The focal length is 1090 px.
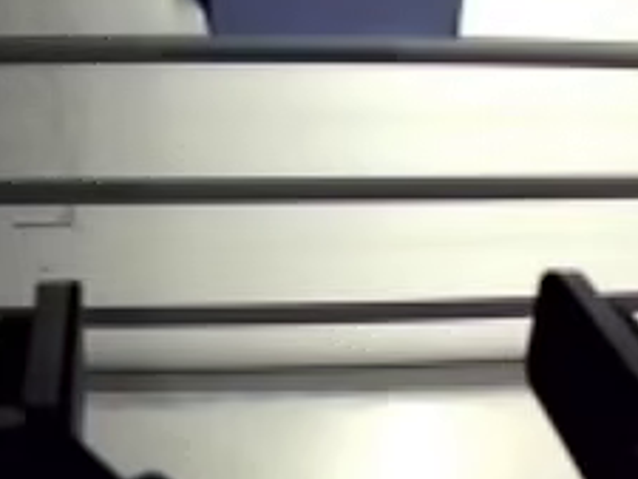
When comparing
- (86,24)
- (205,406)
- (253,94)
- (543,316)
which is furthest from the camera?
(205,406)

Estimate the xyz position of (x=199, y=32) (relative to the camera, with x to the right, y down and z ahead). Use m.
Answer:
(-0.036, -0.063, 0.329)

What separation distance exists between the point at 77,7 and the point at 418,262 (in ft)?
0.49

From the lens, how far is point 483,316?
0.41 metres

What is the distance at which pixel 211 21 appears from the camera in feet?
1.00

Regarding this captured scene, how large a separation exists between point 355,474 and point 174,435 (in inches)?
2.99

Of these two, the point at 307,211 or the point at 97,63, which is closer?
the point at 97,63

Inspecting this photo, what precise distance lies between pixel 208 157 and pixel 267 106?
26 millimetres

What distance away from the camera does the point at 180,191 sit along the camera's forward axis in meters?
0.36

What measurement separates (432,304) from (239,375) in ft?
0.25

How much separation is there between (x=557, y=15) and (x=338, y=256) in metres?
0.11

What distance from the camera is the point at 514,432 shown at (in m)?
0.42

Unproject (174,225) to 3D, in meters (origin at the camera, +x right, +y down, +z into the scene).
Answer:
(-0.048, -0.005, 0.363)

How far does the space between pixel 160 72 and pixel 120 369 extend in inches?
4.63

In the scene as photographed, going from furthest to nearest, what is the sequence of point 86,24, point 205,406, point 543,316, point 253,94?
point 205,406, point 253,94, point 86,24, point 543,316

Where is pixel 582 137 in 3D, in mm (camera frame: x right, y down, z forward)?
(93, -34, 372)

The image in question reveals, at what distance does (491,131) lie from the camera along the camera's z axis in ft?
1.20

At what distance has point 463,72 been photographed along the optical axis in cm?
35.1

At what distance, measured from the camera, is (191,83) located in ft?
1.11

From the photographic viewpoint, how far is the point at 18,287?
1.199 feet

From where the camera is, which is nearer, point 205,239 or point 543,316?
point 543,316

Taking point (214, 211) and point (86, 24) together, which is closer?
point (86, 24)

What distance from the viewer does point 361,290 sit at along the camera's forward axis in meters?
0.39
